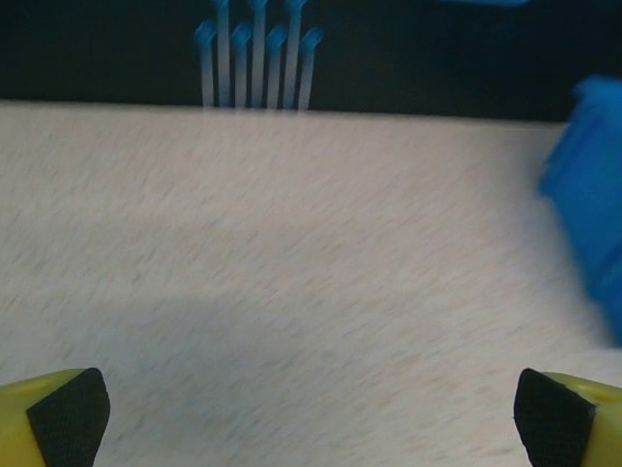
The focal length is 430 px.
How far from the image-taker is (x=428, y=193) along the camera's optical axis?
429 mm

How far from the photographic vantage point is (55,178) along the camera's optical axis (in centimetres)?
38.4

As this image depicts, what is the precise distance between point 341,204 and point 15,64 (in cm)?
37.0

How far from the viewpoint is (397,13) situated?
0.453 meters

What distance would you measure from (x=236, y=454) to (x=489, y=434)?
155mm

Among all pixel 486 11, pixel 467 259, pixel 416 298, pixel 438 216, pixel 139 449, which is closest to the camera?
pixel 139 449

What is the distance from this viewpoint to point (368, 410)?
0.878ft

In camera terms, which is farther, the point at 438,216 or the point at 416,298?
the point at 438,216

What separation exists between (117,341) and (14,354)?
6.1 centimetres

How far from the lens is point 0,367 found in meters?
0.258

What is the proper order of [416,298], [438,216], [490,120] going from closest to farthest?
[416,298], [438,216], [490,120]

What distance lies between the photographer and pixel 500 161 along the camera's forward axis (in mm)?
487

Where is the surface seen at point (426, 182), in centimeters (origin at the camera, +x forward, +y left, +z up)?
(44.2, -11.8, 5.2)

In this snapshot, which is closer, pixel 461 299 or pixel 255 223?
pixel 461 299

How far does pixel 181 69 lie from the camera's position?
0.464 metres

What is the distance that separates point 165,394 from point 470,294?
237 millimetres

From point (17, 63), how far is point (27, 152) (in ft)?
0.365

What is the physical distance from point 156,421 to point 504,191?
1.265 ft

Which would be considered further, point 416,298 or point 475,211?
point 475,211

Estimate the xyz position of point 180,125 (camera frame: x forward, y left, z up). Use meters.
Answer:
(0.465, 0.142, 0.118)

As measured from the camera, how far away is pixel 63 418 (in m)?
0.078

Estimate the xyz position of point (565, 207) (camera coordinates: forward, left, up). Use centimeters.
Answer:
(41.3, -24.5, 2.5)

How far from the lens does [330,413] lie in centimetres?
26.3
